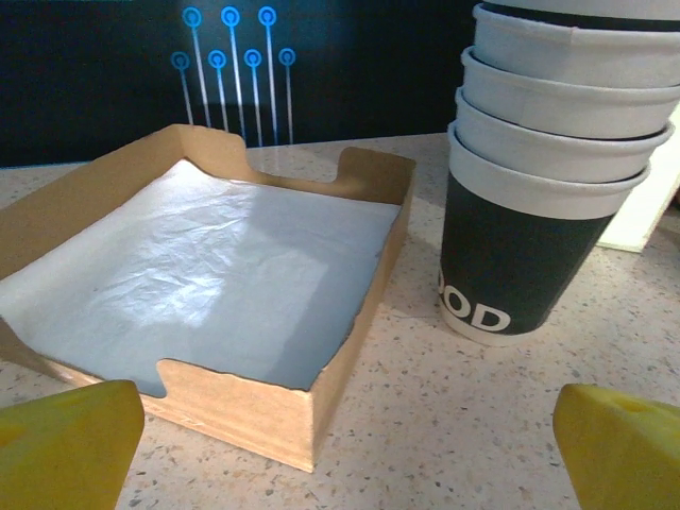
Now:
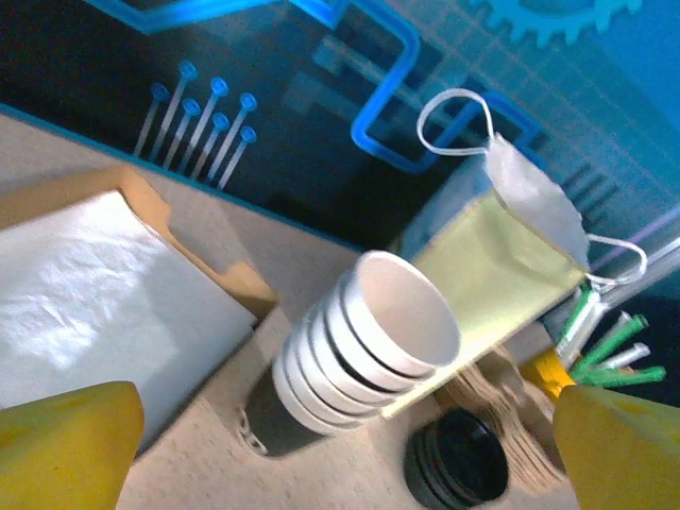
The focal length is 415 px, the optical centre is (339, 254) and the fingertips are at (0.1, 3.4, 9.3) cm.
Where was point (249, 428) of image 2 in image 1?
[469, 304]
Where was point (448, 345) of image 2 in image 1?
out of view
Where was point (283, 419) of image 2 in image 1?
[524, 236]
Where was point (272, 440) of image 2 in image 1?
[517, 292]
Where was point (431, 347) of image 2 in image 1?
out of view
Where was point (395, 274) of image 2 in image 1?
out of view
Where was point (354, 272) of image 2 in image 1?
out of view
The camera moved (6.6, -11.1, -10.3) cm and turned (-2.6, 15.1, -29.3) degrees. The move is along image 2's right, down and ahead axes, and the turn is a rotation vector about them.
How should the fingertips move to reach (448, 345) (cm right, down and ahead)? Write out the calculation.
Match in image 1: out of view, so can't triangulate
Depth ~ 27.2 cm
Right of the camera = (x - centre x) * depth / focal length = (448 - 339) * 27.2 / 415 = 7.1 cm
Down from the camera = (y - centre y) * depth / focal length = (345 - 254) * 27.2 / 415 = 6.0 cm
Offset = (right, down, depth) - fingertips = (7.1, 6.0, 27.2) - (0.1, 3.4, 9.3) = (7.0, 2.6, 17.9) cm
Is that point where the fingertips would close? no
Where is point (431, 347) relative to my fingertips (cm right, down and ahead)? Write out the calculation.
Match in image 1: out of view, so can't triangulate
Depth ~ 27.9 cm
Right of the camera = (x - centre x) * depth / focal length = (431 - 339) * 27.9 / 415 = 6.2 cm
Down from the camera = (y - centre y) * depth / focal length = (347 - 254) * 27.9 / 415 = 6.3 cm
Offset = (right, down, depth) - fingertips = (6.2, 6.3, 27.9) - (0.1, 3.4, 9.3) = (6.1, 2.9, 18.6) cm
Is that point where the fingertips would close? no
